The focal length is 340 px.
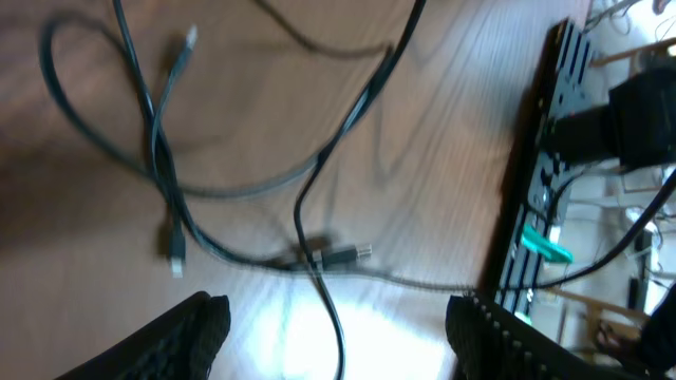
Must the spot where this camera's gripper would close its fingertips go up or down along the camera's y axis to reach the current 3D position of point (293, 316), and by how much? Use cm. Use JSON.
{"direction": "down", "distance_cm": 6.7}

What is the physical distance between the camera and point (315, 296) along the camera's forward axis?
284 millimetres

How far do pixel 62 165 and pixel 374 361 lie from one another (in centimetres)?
28.0

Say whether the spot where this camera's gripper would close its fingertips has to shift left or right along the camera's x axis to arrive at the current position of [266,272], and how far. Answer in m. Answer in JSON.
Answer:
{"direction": "left", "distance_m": 0.057}

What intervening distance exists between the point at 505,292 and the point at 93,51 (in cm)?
41.8

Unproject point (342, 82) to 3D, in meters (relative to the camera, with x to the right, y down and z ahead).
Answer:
(0.002, -0.101, 0.323)

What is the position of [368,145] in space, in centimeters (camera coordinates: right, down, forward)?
(2.6, -4.3, 32.7)

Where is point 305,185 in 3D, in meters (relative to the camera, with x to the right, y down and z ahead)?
(-0.030, -0.004, 0.293)

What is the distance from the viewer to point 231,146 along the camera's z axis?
0.27 metres

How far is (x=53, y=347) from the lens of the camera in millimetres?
206

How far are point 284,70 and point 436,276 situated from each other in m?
0.24

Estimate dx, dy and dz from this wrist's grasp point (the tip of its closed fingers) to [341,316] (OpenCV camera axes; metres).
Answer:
(0.002, 0.074, 0.197)

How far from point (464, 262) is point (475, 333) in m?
0.29

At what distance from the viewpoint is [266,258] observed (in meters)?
0.27

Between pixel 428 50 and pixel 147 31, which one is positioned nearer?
pixel 147 31

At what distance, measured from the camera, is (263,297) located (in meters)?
0.27

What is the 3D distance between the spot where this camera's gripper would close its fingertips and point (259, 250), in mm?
185

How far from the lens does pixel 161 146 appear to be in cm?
24.6

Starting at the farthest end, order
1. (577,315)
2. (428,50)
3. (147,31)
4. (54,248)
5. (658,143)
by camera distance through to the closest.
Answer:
(577,315), (428,50), (658,143), (147,31), (54,248)

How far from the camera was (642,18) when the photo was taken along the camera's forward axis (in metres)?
2.33

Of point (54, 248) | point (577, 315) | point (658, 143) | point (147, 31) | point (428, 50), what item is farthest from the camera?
point (577, 315)

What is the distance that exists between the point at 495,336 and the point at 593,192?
217.3 centimetres

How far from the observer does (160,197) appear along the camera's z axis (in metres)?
0.24

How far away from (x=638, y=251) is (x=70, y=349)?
9.023ft

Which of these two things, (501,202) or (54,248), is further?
(501,202)

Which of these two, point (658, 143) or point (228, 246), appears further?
point (658, 143)

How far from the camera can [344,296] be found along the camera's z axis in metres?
0.30
